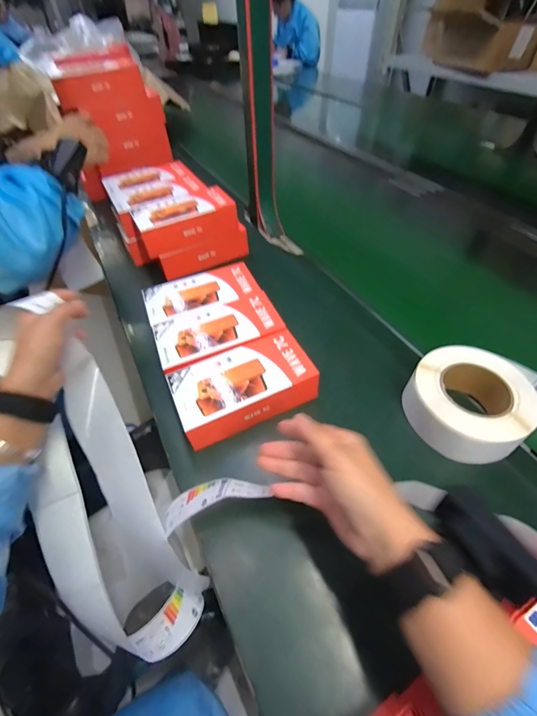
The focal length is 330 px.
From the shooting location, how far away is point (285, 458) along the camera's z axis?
0.311 meters

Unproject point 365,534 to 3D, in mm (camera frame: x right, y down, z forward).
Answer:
(64, 116, 219)

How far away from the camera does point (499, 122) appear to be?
199.9cm

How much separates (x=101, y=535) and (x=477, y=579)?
23.86 inches

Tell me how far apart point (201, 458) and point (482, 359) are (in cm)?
38.0

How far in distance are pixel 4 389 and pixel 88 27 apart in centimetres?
165.7

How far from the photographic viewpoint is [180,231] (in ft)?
1.982

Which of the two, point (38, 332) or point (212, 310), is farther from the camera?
point (212, 310)

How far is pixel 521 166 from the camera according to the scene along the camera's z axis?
3.507 ft

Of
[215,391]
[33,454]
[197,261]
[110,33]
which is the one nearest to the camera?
[33,454]

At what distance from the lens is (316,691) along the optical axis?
0.301m

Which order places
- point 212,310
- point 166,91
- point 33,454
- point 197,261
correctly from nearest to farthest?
point 33,454, point 212,310, point 197,261, point 166,91

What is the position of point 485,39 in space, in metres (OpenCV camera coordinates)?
(1.156, -1.700, 1.769)

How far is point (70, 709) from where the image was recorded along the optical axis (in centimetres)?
37.6

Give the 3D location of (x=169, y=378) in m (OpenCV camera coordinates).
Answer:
(-0.129, 0.026, 0.433)

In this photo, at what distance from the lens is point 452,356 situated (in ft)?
1.413

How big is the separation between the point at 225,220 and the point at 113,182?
0.285 metres

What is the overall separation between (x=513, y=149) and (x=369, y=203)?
4.085 feet

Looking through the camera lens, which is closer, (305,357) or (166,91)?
(305,357)

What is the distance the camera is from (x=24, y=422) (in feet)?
0.998

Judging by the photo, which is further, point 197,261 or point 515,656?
point 197,261

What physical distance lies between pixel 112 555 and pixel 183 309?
0.437 m

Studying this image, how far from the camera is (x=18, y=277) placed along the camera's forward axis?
1.392ft
